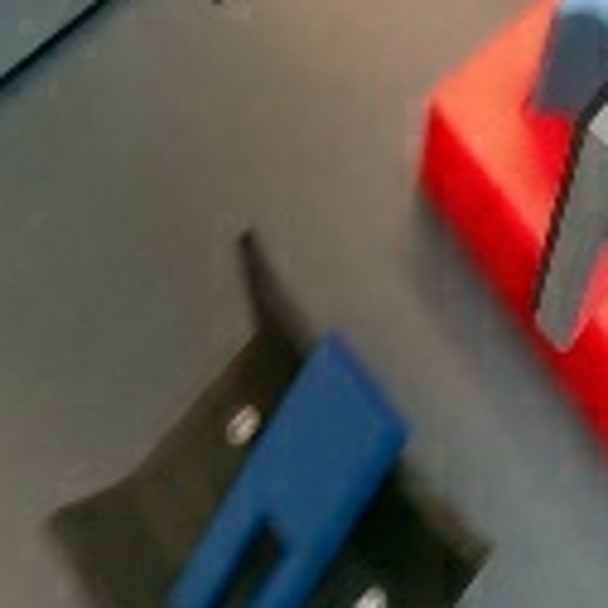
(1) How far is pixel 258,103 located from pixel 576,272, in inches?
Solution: 11.3 in
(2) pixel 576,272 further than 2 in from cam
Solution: Yes
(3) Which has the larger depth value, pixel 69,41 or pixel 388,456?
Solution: Pixel 69,41
